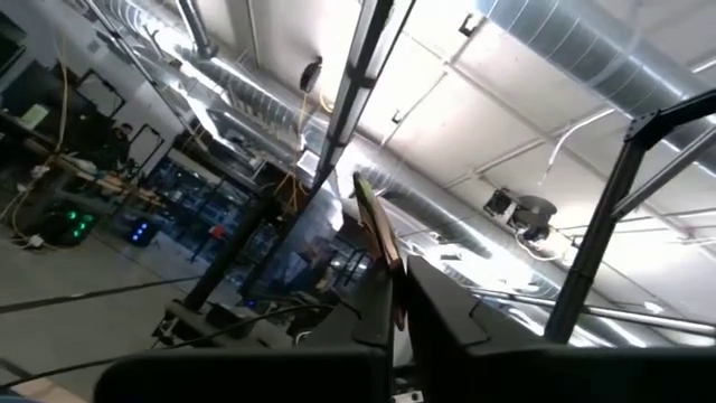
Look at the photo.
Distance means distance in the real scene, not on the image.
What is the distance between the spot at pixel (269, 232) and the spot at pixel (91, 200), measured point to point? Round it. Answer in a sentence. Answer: Taking depth into account, the spot at pixel (269, 232) and the spot at pixel (91, 200) are 13 ft apart.
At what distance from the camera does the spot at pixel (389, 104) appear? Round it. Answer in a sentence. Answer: In camera coordinates, the spot at pixel (389, 104) has a depth of 11 ft.
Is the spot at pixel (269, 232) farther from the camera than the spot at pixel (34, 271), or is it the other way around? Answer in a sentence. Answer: Between the spot at pixel (269, 232) and the spot at pixel (34, 271), the greater distance from the camera belongs to the spot at pixel (34, 271).
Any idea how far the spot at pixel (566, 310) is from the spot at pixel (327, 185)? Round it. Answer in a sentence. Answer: Measured in 3D, the distance from the spot at pixel (566, 310) to the spot at pixel (327, 185) is 2 ft.
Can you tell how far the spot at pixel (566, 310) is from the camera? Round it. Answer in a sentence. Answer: The estimated depth of the spot at pixel (566, 310) from the camera is 2 ft.
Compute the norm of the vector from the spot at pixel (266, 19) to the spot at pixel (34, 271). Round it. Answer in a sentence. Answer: Between the spot at pixel (266, 19) and the spot at pixel (34, 271), the distance is 9 ft.
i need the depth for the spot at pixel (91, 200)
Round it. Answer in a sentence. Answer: The picture puts the spot at pixel (91, 200) at a depth of 13 ft.
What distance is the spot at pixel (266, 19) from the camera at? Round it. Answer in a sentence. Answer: The spot at pixel (266, 19) lies at roughly 11 ft from the camera.
